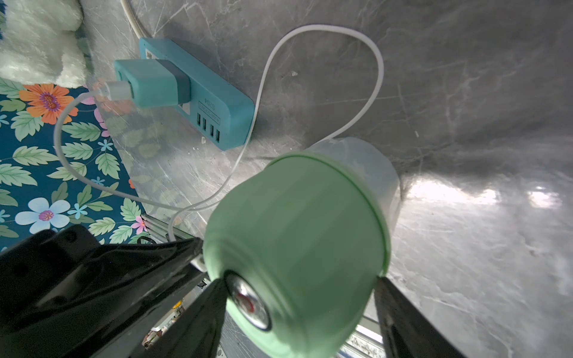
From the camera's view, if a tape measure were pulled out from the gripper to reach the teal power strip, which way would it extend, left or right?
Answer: left
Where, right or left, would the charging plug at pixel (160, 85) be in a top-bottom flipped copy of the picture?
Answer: left
